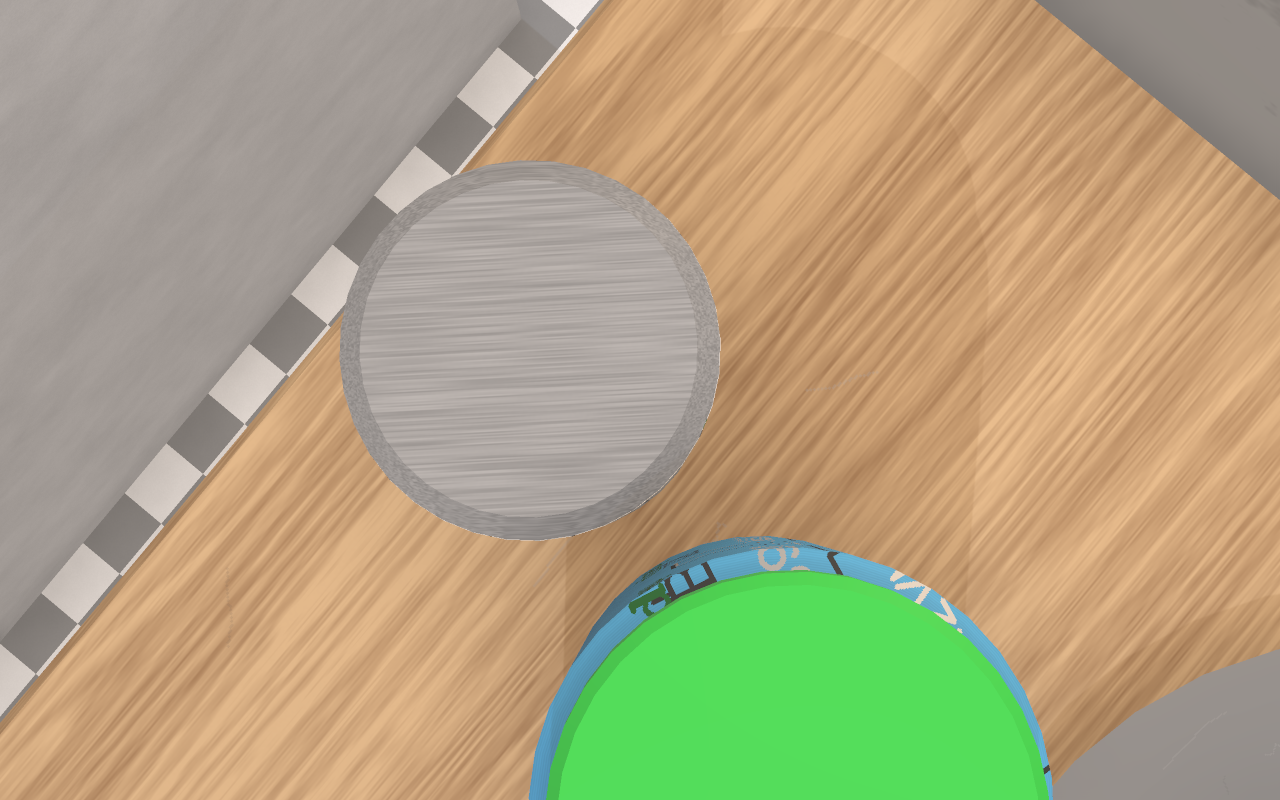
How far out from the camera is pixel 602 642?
1.292 ft

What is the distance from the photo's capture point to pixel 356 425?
41.1cm

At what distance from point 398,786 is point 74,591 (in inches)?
32.31

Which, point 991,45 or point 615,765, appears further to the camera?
point 991,45

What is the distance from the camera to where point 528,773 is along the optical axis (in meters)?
0.526

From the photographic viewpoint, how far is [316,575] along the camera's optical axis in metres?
0.528

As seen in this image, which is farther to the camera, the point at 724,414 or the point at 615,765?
the point at 724,414

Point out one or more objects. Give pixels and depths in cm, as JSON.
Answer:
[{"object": "can", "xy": [530, 350], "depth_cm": 40.8}]

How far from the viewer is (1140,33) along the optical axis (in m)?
0.499

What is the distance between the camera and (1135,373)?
1.734 feet

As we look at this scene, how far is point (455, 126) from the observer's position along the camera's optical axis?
1314 mm

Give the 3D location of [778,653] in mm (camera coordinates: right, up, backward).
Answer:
(22, -40, -375)

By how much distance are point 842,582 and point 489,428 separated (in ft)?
0.228

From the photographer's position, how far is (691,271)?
41.0 cm

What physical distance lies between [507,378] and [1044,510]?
0.167 meters

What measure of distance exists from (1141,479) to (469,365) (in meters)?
0.186

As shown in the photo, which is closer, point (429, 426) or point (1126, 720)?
point (429, 426)

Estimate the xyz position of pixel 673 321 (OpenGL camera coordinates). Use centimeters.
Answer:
(0.6, 1.3, -40.8)
